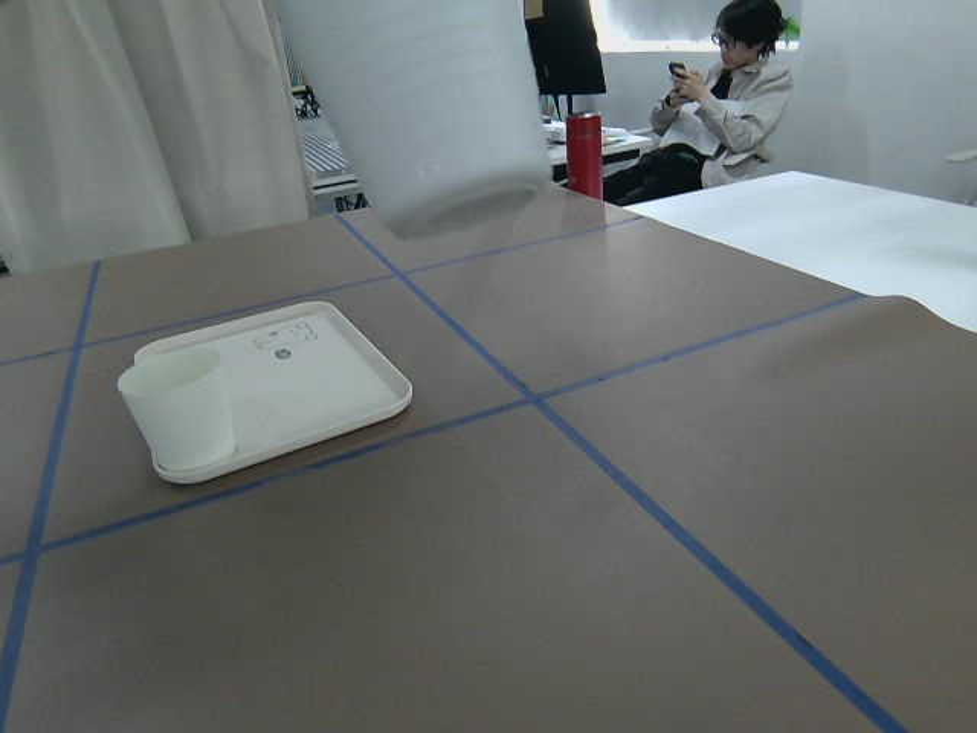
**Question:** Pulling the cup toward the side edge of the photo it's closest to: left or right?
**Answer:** left

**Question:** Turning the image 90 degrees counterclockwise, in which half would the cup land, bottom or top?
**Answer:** bottom

